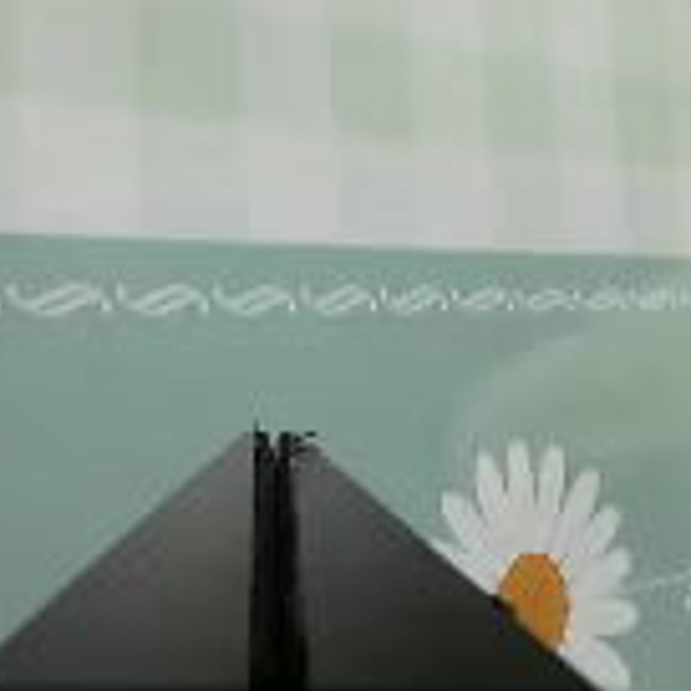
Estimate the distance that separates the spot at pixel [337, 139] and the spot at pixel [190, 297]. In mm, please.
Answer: 83
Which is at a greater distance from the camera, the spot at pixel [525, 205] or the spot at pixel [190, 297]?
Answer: spot at pixel [525, 205]
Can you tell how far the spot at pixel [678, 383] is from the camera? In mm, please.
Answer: 523
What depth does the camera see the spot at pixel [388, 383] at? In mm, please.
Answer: 423
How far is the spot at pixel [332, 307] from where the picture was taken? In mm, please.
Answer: 410
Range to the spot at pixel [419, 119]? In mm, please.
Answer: 442
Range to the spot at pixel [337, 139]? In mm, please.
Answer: 417
